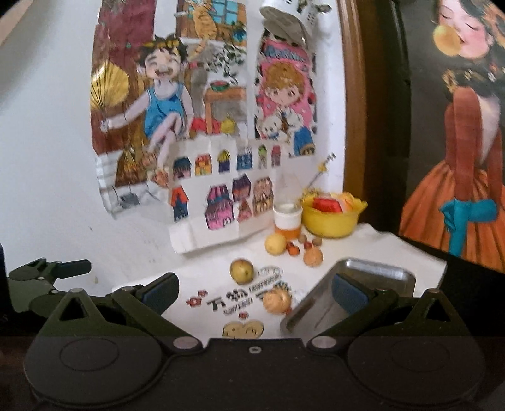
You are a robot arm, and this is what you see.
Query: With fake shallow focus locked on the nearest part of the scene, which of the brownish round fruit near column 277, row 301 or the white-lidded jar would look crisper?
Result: the brownish round fruit
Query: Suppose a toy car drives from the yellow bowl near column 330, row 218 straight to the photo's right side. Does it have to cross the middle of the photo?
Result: no
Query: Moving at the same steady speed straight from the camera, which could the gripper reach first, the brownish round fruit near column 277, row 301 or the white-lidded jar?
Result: the brownish round fruit
